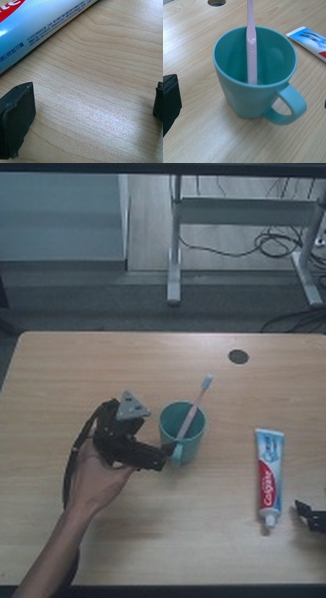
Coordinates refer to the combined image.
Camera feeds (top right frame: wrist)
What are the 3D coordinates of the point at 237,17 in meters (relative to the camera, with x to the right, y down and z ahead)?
(-0.017, -0.156, 0.357)

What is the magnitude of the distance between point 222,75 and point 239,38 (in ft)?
0.22

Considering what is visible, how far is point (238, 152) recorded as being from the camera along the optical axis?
19.0cm

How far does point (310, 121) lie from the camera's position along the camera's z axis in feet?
0.71

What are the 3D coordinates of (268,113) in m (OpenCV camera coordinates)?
(0.032, 0.042, 0.196)

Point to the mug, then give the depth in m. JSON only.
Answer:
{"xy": [246, 100], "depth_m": 0.155}

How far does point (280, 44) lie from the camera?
177 mm

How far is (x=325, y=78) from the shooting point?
26.2 cm

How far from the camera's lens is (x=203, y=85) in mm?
247

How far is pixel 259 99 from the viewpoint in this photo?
0.15 m

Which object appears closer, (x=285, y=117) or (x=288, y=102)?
(x=288, y=102)

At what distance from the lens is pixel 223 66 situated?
19.2 centimetres

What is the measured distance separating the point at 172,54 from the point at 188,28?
8.1cm

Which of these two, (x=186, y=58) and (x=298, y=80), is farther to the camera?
(x=186, y=58)

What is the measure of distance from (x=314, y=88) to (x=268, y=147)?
0.13 metres

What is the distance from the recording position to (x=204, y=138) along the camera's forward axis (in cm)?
19.9

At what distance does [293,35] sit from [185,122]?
0.860 feet

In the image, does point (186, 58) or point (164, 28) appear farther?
point (164, 28)
